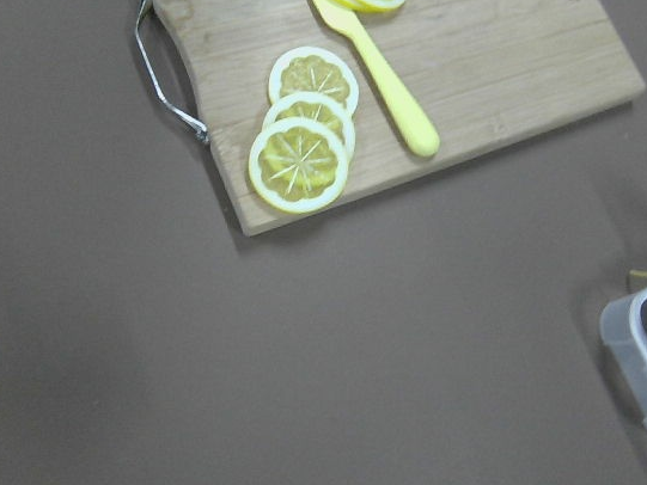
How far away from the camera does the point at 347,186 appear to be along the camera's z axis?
1.084ft

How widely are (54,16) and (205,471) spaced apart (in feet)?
0.922

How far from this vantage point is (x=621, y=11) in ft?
1.405

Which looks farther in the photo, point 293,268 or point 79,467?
point 293,268

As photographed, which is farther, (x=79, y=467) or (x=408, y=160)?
(x=408, y=160)

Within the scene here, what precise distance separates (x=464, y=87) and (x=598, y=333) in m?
0.184

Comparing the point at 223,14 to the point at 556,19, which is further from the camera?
the point at 556,19

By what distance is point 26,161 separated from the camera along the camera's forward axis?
31.9cm

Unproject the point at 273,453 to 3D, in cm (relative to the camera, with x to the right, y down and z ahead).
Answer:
(-2.7, 11.4, 30.2)

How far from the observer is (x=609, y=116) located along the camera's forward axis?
0.401 meters

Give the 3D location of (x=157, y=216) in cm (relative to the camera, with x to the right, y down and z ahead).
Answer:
(-9.5, -1.5, 32.4)

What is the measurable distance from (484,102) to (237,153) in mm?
168

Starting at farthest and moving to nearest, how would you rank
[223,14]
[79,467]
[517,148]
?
[517,148] → [223,14] → [79,467]

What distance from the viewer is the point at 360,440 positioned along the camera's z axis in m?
0.311

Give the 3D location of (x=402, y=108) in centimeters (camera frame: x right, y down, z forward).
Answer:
(4.9, -8.3, 34.1)

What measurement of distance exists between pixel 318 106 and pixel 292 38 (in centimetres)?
5.2

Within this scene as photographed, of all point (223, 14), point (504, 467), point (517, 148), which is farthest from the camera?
point (517, 148)

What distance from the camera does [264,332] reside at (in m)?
0.318

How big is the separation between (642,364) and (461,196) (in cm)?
15.1

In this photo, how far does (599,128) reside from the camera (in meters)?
0.397

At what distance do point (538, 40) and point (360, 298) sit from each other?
226 millimetres

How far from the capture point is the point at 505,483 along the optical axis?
0.320 m

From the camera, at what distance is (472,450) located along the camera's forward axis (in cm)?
32.1
